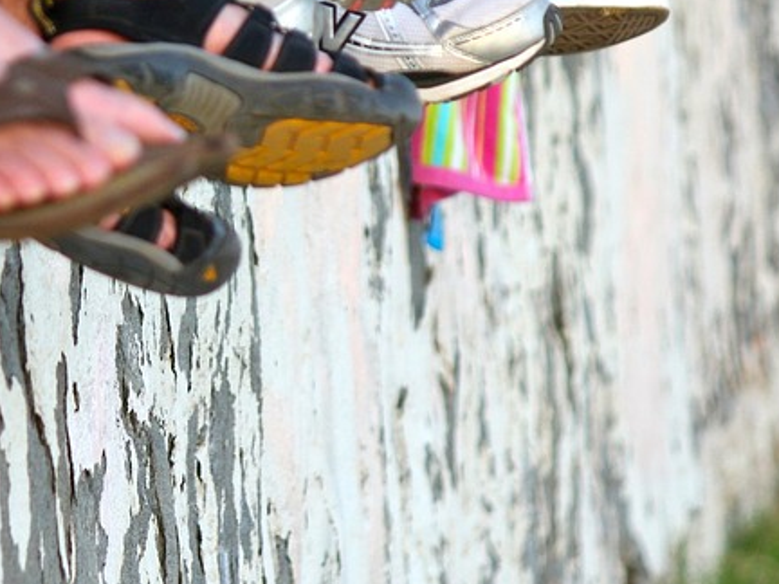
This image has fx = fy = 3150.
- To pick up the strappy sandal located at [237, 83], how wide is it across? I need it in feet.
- About 0.3 feet, judging by the image.
